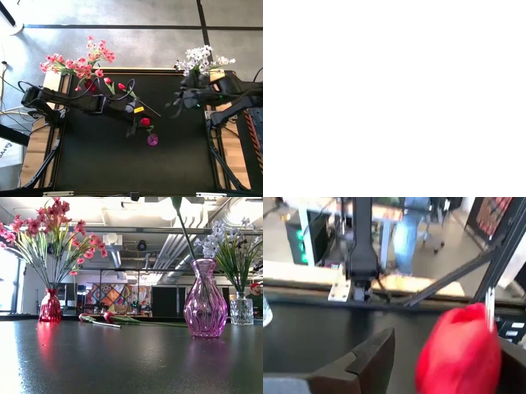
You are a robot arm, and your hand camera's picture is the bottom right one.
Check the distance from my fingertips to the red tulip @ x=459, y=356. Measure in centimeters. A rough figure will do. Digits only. 4
